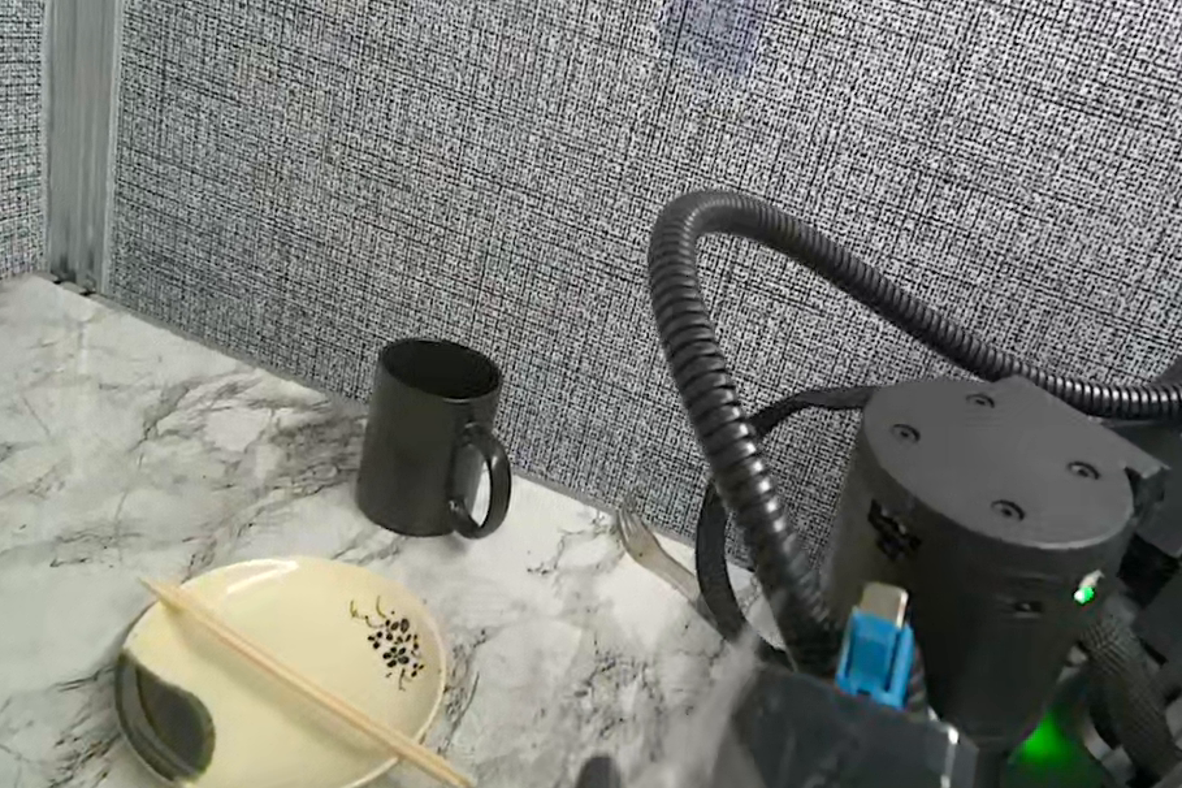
If this photo were flipped top-to-bottom, on which side of centre would the cream plate seen at (325, 617) be: right or left?
left
Is the cream plate seen at (325, 617) neither right of the centre nor in the exact middle of the photo?
yes
